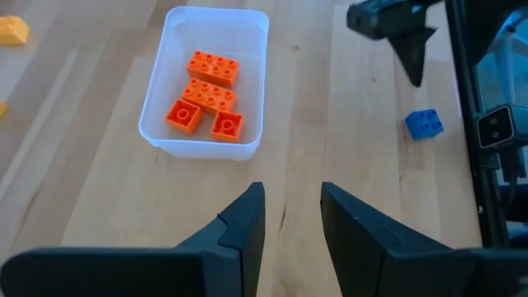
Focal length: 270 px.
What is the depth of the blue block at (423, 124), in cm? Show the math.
Actual span ≈ 3.7 cm
Endpoints: (418, 110), (429, 137)
Span in pixels = sqrt((429 - 418)^2 + (137 - 110)^2) = 29 px
Distance from the camera = focal length * actual span / span in pixels = 270 * 3.7 / 29 = 34.4 cm
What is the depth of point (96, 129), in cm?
33.9
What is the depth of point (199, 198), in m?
0.312
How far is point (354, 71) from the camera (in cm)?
39.1
